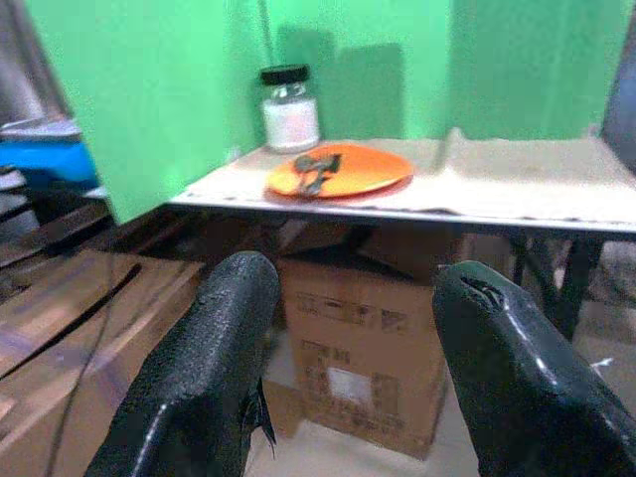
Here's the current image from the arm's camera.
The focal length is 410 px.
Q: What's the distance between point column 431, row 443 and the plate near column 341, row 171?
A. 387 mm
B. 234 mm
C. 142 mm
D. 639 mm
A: D
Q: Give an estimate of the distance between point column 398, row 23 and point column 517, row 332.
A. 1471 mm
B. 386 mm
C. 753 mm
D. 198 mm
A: C
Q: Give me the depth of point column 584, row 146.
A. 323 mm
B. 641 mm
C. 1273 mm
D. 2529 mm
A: B
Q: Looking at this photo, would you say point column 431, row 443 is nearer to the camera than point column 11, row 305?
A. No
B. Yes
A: A
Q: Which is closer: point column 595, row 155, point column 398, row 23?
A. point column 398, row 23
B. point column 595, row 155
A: B
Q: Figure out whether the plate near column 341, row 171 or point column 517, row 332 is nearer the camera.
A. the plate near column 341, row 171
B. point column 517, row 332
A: B
